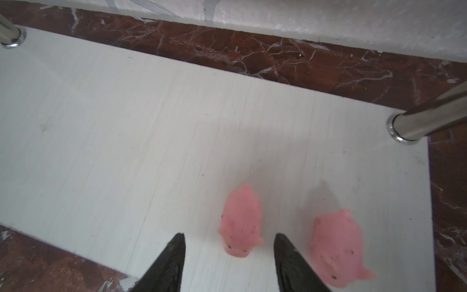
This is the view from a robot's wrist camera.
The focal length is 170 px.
Suppose the small pink plastic pig at pixel x=239, y=230 is dragged straight away from the chrome post at pixel x=416, y=124. Which way does it move in the camera's view, right or left?
Answer: Left
To move the view from the small pink plastic pig at pixel x=239, y=230 over to the chrome post at pixel x=416, y=124, should the frame pan right or left?
Answer: Right
